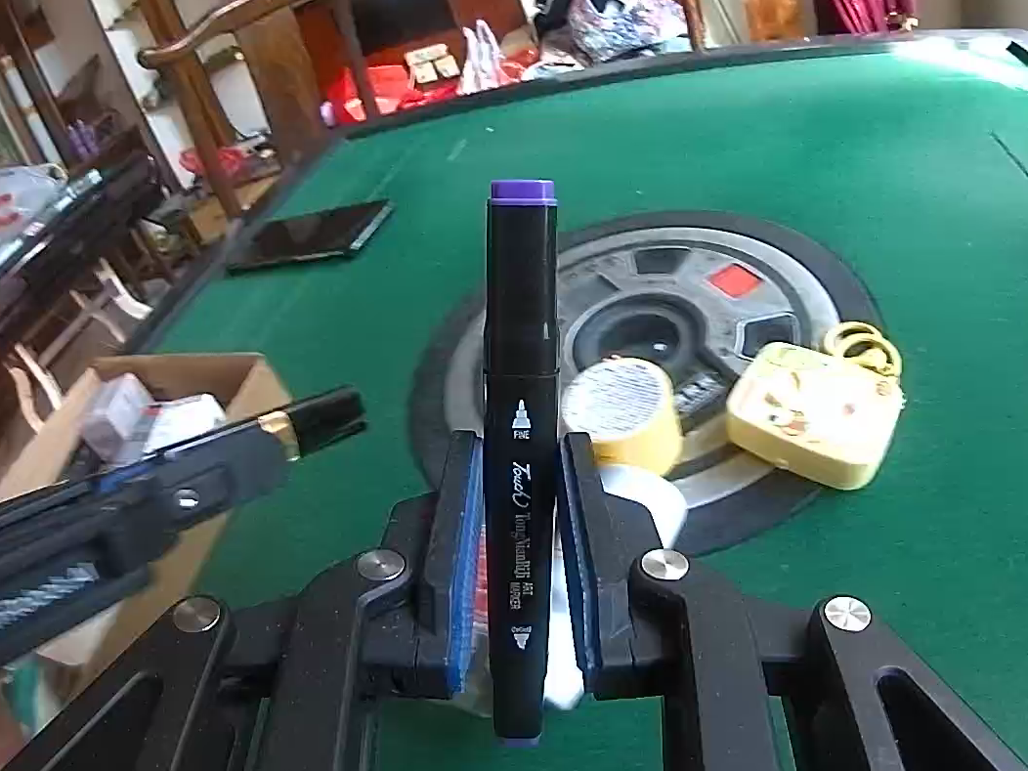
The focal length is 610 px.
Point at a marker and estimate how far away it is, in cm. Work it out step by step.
Position in the image: (522, 451)
Endpoints: (483, 461), (558, 462)
Span in the image = √((558 - 483)² + (462 - 461)²) = 75 px
True span ≈ 1.4 cm
Depth = focal length × true span / span in the image = 610 × 1.4 / 75 = 11.4 cm
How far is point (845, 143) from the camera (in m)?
0.37
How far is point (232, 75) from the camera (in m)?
2.51
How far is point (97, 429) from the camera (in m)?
0.31
